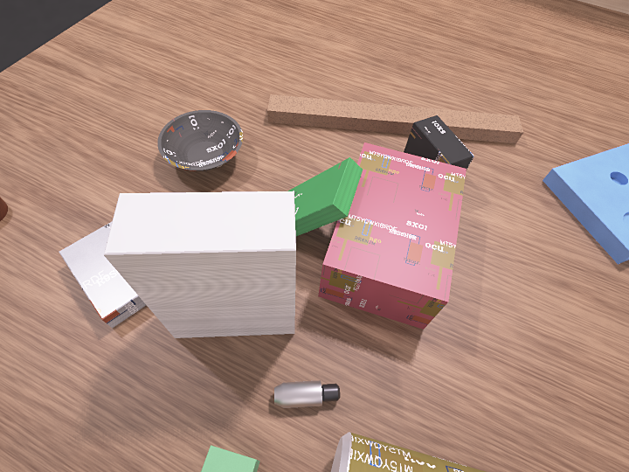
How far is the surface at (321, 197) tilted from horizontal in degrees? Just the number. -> 51
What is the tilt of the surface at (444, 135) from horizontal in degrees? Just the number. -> 0
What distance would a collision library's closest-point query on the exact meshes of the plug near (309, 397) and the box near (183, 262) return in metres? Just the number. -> 0.040
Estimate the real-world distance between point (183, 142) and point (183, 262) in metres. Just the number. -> 0.251
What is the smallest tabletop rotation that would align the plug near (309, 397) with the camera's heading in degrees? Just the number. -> 82
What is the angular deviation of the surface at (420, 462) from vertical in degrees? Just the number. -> 38
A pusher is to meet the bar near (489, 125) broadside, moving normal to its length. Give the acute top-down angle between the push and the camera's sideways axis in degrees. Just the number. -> 89
